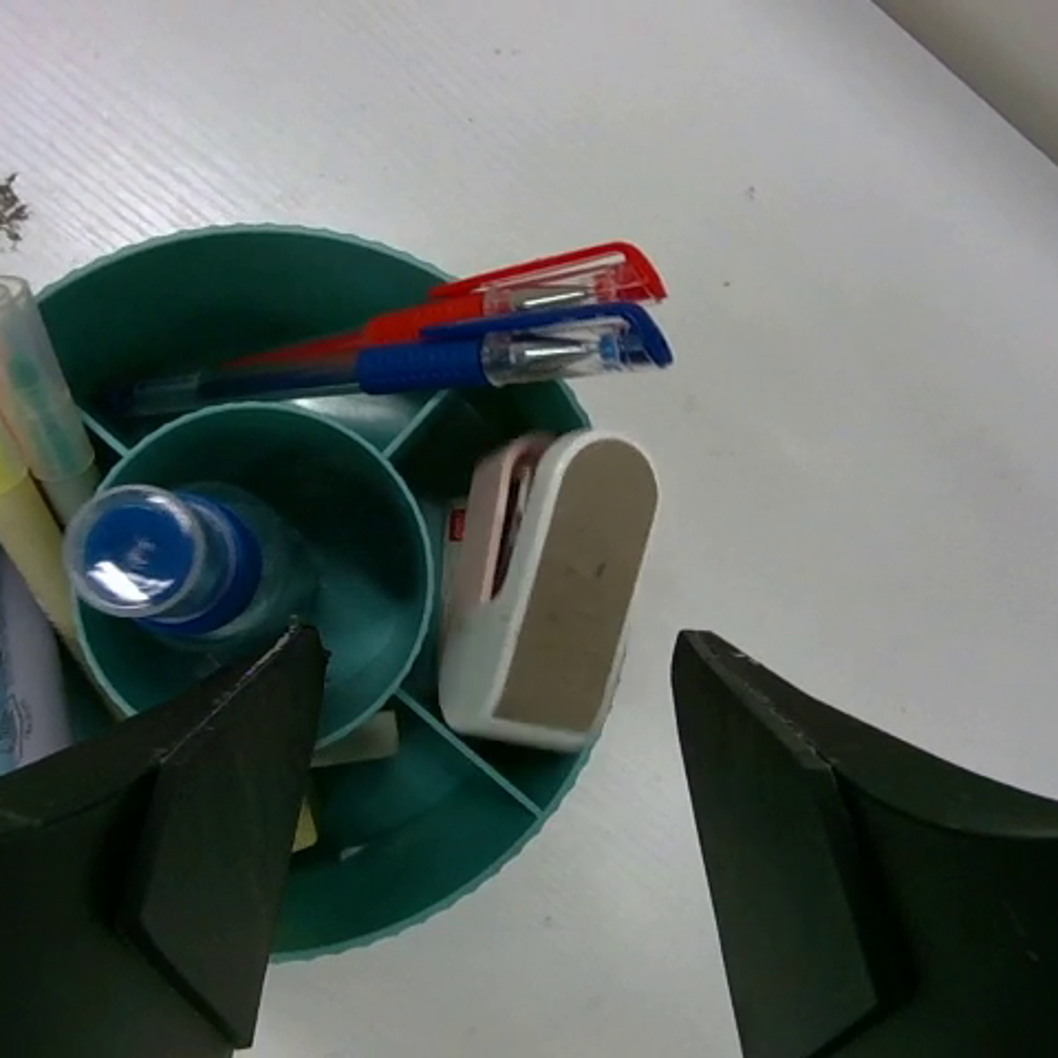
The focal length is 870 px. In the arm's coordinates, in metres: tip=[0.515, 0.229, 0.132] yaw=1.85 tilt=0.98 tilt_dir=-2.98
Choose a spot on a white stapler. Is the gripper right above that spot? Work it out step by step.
White stapler: pixel (556, 574)
Going straight down, the gripper lands at: (472, 644)
Gap right in the picture: about 0.015 m
Gap up in the picture: about 0.013 m
Picture right, in the arm's axes = (cos(yaw), sin(yaw)) = (cos(1.85), sin(1.85)) = (-0.276, 0.961)
Picture up, in the arm's axes = (-sin(yaw), cos(yaw)) = (-0.961, -0.276)
Move = gap right * picture right + gap up * picture up = 0.015 * (-0.276, 0.961) + 0.013 * (-0.961, -0.276) = (-0.017, 0.011) m
Goal = tip + move = (0.515, 0.229) + (-0.017, 0.011) = (0.498, 0.240) m
Length of the move = sqrt((-0.017)^2 + 0.011^2) = 0.02025 m
Lined up (within 0.02 m)? 0.02025 >= 0.02, so no
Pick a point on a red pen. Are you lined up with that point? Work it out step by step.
Red pen: pixel (523, 289)
Going straight down, the gripper lands at: (472, 644)
Gap right in the picture: about 0.008 m
Gap up in the picture: about 0.069 m
Picture right, in the arm's axes = (cos(yaw), sin(yaw)) = (cos(1.85), sin(1.85)) = (-0.276, 0.961)
Picture up, in the arm's axes = (-sin(yaw), cos(yaw)) = (-0.961, -0.276)
Move = gap right * picture right + gap up * picture up = 0.008 * (-0.276, 0.961) + 0.069 * (-0.961, -0.276) = (-0.069, -0.011) m
Goal = tip + move = (0.515, 0.229) + (-0.069, -0.011) = (0.446, 0.218) m
Length of the move = sqrt((-0.069)^2 + (-0.011)^2) = 0.070 m
Lined up (within 0.02 m)? 0.070 >= 0.02, so no
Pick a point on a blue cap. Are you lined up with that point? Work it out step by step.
Blue cap: pixel (150, 554)
Going straight down, the gripper lands at: (472, 644)
Gap right in the picture: about -0.050 m
Gap up in the picture: about 0.012 m
Picture right, in the arm's axes = (cos(yaw), sin(yaw)) = (cos(1.85), sin(1.85)) = (-0.276, 0.961)
Picture up, in the arm's axes = (-sin(yaw), cos(yaw)) = (-0.961, -0.276)
Move = gap right * picture right + gap up * picture up = -0.050 * (-0.276, 0.961) + 0.012 * (-0.961, -0.276) = (0.002, -0.051) m
Goal = tip + move = (0.515, 0.229) + (0.002, -0.051) = (0.517, 0.178) m
Length of the move = sqrt(0.002^2 + (-0.051)^2) = 0.051 m
Lined up (within 0.02 m)? 0.051 >= 0.02, so no
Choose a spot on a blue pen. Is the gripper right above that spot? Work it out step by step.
Blue pen: pixel (501, 355)
Going straight down, the gripper lands at: (472, 644)
Gap right in the picture: about 0.003 m
Gap up in the picture: about 0.055 m
Picture right, in the arm's axes = (cos(yaw), sin(yaw)) = (cos(1.85), sin(1.85)) = (-0.276, 0.961)
Picture up, in the arm's axes = (-sin(yaw), cos(yaw)) = (-0.961, -0.276)
Move = gap right * picture right + gap up * picture up = 0.003 * (-0.276, 0.961) + 0.055 * (-0.961, -0.276) = (-0.054, -0.012) m
Goal = tip + move = (0.515, 0.229) + (-0.054, -0.012) = (0.461, 0.217) m
Length of the move = sqrt((-0.054)^2 + (-0.012)^2) = 0.055 m
Lined up (within 0.02 m)? 0.055 >= 0.02, so no
